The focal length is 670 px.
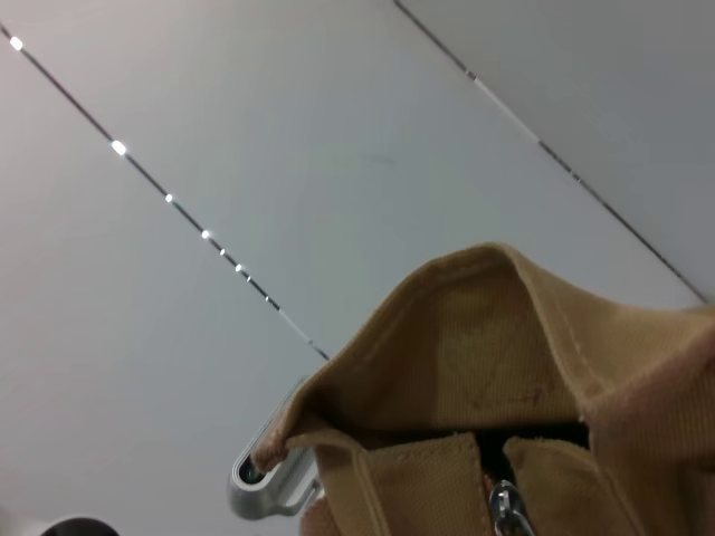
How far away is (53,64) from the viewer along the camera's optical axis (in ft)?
2.910

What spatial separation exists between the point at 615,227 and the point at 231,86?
55.1 centimetres

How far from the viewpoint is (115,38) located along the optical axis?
0.904 m

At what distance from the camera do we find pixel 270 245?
0.869 m

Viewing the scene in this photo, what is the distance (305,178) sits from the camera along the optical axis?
35.15 inches

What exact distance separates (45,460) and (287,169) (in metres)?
0.454

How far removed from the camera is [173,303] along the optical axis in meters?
0.840

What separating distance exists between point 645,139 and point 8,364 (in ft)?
2.662

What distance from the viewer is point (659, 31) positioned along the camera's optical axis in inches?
29.26

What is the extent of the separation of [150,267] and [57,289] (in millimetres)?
110

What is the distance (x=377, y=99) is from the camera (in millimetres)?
926

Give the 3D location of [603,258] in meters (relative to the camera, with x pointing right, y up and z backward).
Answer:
(0.322, 0.014, -0.918)

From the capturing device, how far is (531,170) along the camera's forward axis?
0.929 meters

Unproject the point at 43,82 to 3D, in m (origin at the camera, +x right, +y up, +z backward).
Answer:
(-0.415, 0.241, -0.880)

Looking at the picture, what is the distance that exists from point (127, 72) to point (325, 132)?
0.269 m

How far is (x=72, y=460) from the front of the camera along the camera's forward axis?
0.789 metres

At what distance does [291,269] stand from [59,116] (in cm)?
35.4

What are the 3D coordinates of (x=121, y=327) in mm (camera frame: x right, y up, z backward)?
(-296, -71, -826)
